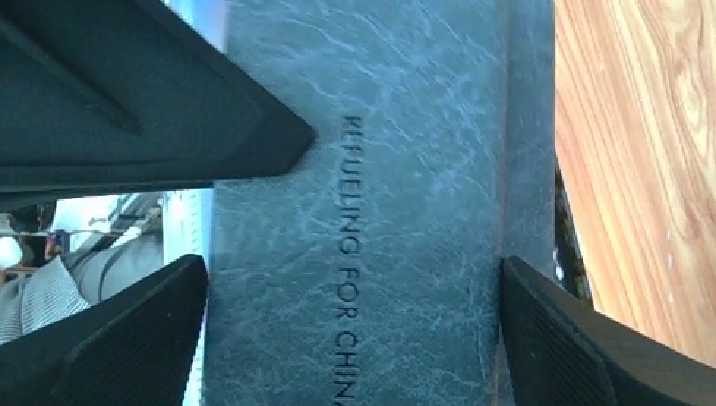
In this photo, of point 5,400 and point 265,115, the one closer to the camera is point 5,400.
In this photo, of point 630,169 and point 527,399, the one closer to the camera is point 527,399.
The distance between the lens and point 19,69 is 12.8 cm.
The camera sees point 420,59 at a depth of 14.2 cm.
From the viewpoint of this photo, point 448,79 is 14.1 cm away.
